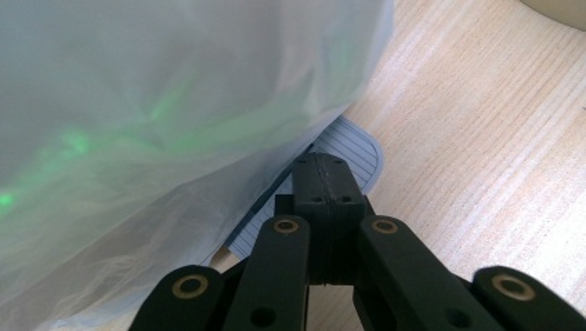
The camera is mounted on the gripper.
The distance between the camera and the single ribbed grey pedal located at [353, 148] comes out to 0.12 m.
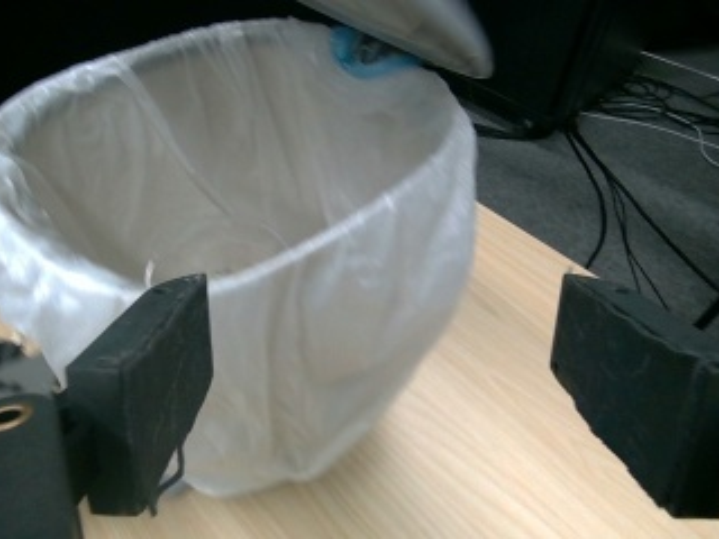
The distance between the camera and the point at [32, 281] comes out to 0.16 m.
